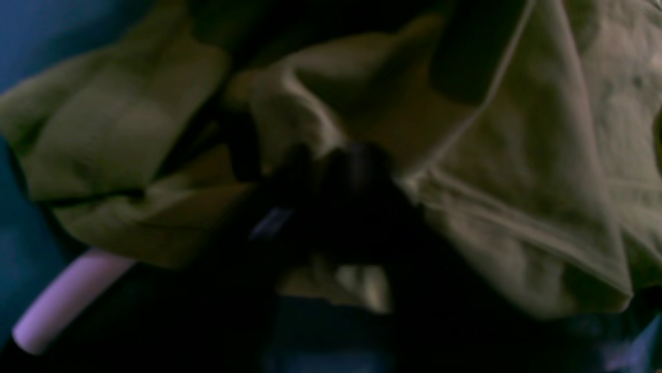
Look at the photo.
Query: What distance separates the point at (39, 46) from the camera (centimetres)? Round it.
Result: 10 centimetres or so.
